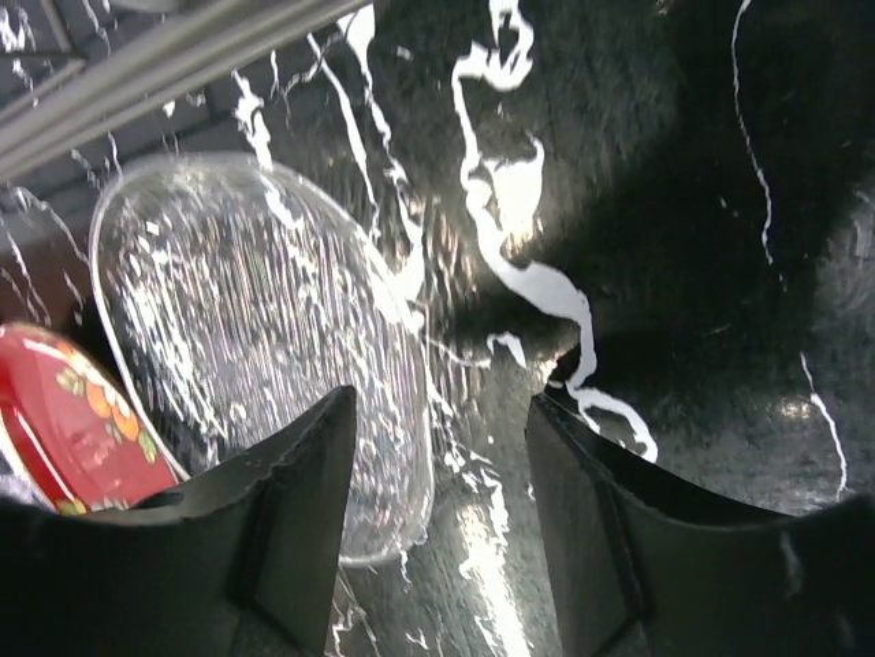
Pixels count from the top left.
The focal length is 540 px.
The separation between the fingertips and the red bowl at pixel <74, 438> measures 10in.
